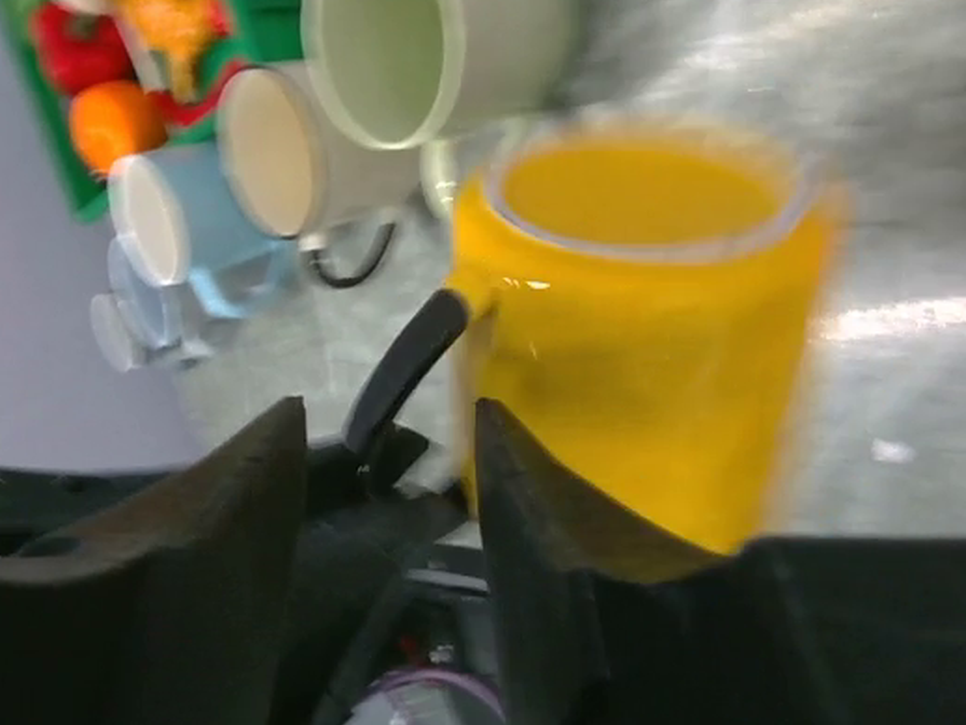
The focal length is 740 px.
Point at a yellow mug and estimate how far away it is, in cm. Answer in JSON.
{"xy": [634, 284], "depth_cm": 14.7}
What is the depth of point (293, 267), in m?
0.55
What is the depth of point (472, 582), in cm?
51.6
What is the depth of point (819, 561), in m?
0.03
